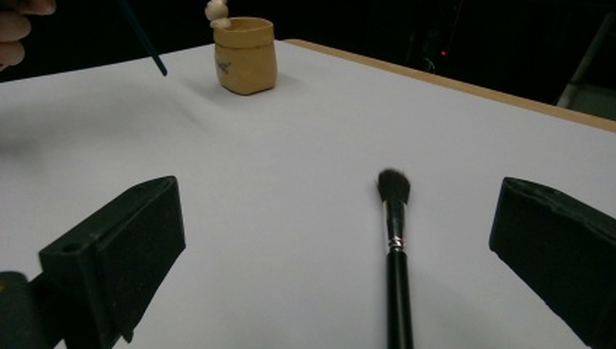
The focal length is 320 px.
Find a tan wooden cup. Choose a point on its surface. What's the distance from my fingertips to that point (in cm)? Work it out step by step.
Where the fingertips would meet: pixel (332, 192), depth ≈ 11.2 cm
Tan wooden cup: pixel (244, 54), depth ≈ 36.8 cm
Ahead = object depth - fingertip depth = 36.8 - 11.2 = 25.6 cm
Right of the fingertips ≈ -8.2 cm
Down from the fingertips ≈ -14.6 cm
Total distance = √(ahead² + right² + down²) = √(25.6² + (-8.2)² + (-14.6)²) = 30.6 cm
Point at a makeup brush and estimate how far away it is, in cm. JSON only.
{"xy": [394, 185], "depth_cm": 22.0}
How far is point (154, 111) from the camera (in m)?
0.36
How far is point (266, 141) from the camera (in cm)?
30.2
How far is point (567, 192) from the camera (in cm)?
23.9
